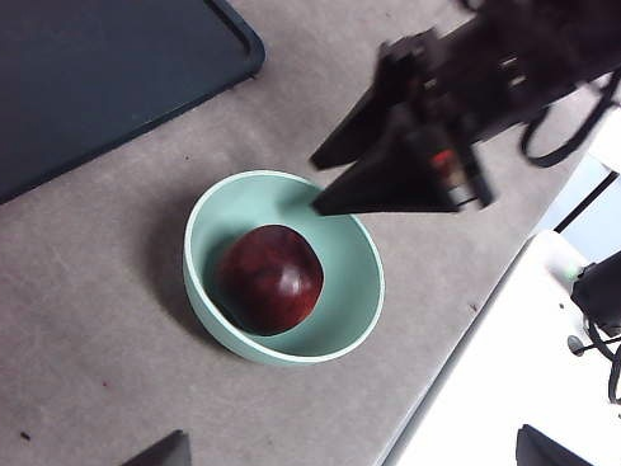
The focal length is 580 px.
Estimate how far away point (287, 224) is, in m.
0.380
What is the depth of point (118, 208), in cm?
34.6
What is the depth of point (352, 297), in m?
0.364
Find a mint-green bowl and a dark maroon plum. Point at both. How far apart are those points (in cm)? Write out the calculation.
Mint-green bowl: pixel (250, 199), depth ≈ 35.9 cm
Dark maroon plum: pixel (271, 272), depth ≈ 31.6 cm
Gap across the image ≈ 5.1 cm
Depth gap = 35.9 - 31.6 = 4.3 cm
Straight-line distance = √(gap across the image² + depth gap²) = √(5.1² + 4.3²) = 6.7 cm
